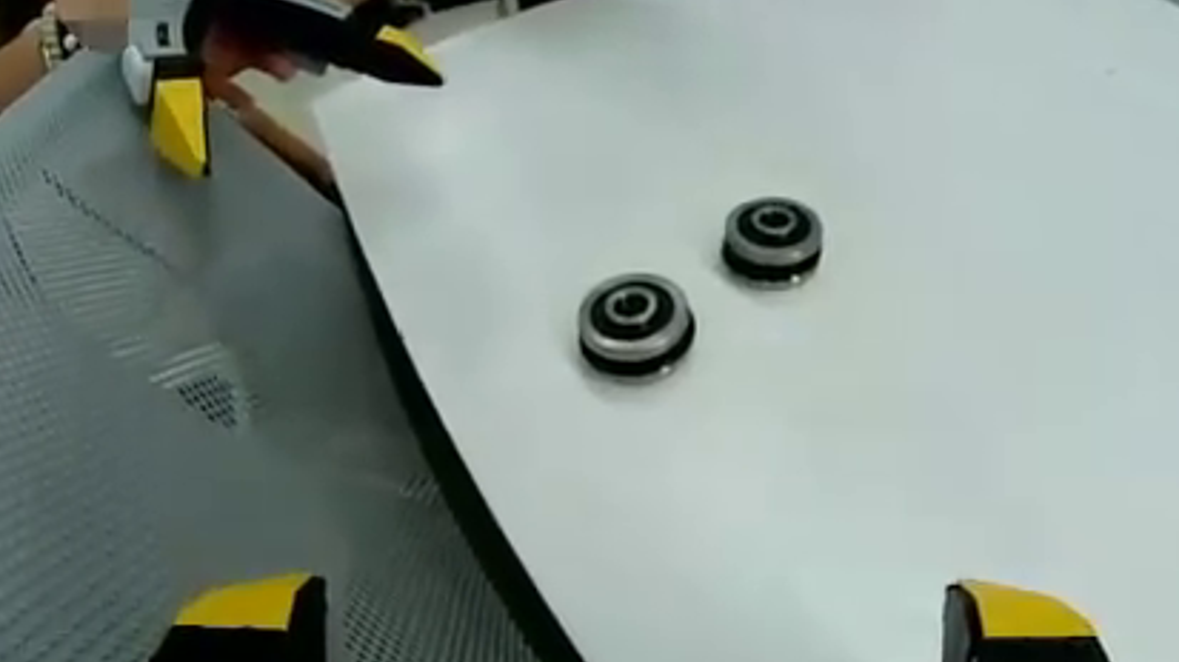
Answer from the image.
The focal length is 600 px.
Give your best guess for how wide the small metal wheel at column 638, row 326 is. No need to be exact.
Maybe 4 cm.
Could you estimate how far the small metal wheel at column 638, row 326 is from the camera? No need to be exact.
I'd say 22 cm.
